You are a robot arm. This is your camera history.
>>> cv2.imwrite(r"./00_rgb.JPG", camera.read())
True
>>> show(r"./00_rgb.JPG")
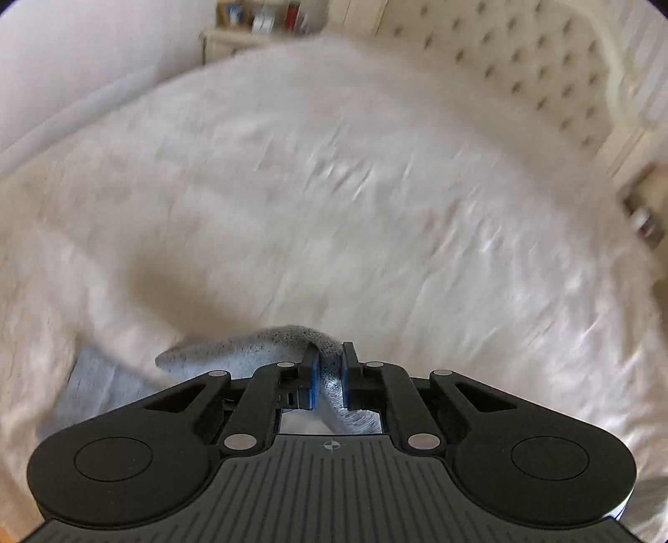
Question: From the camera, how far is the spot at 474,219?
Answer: 51.1 centimeters

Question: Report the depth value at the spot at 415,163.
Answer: 55.3 centimeters

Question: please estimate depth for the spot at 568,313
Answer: 45.5 centimeters

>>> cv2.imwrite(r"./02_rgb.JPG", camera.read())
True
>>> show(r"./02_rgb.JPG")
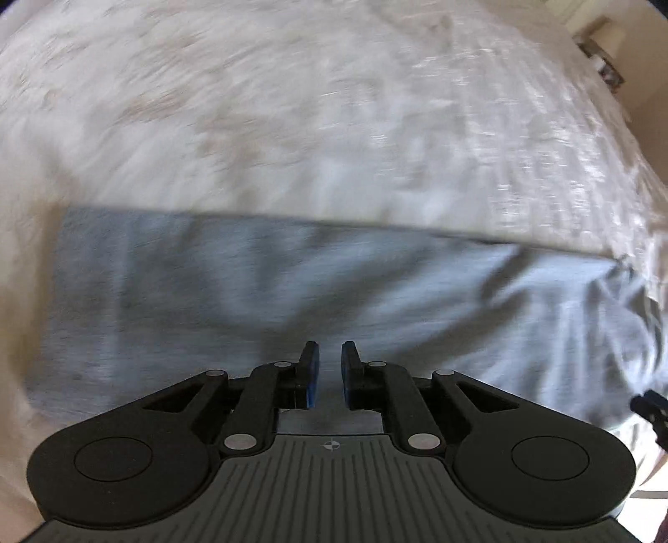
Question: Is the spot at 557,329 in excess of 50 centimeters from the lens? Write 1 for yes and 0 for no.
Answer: 0

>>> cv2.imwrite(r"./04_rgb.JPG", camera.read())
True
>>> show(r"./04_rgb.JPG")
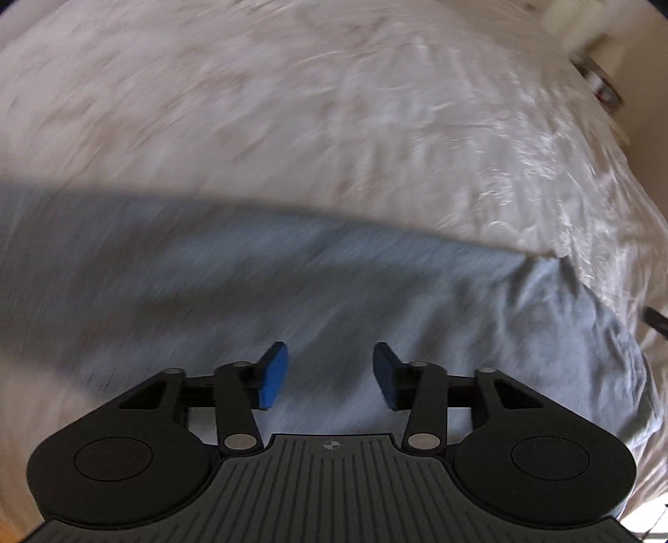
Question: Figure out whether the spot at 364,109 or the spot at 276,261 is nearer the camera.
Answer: the spot at 276,261

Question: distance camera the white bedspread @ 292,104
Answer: 25.9 centimeters

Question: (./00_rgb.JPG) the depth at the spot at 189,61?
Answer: 112.0 centimeters

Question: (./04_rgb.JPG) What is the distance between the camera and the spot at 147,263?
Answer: 17.8 centimeters

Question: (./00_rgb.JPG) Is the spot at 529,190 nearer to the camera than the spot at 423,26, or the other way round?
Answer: the spot at 529,190

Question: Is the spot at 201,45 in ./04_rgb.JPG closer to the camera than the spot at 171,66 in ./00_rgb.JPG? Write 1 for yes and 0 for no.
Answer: 1

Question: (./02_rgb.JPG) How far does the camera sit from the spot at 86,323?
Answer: 13.0 centimeters

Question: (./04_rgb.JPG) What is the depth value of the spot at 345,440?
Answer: 6.2 centimeters

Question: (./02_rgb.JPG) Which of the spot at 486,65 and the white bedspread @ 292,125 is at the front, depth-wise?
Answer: the white bedspread @ 292,125

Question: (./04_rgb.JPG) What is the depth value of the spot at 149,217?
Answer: 18.8 centimeters

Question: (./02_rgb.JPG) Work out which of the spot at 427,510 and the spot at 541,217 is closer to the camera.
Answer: the spot at 427,510

